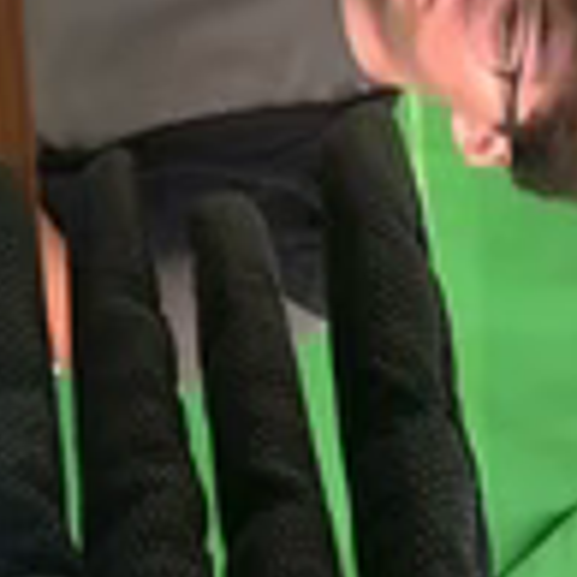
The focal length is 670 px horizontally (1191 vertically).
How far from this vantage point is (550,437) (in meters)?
1.302

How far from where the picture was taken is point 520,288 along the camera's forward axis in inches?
51.77

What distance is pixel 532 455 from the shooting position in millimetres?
1301

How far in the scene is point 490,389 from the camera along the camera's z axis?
51.54 inches

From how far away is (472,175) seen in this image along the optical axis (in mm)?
1322

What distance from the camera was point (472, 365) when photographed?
1.312 m

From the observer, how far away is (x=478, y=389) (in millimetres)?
1310
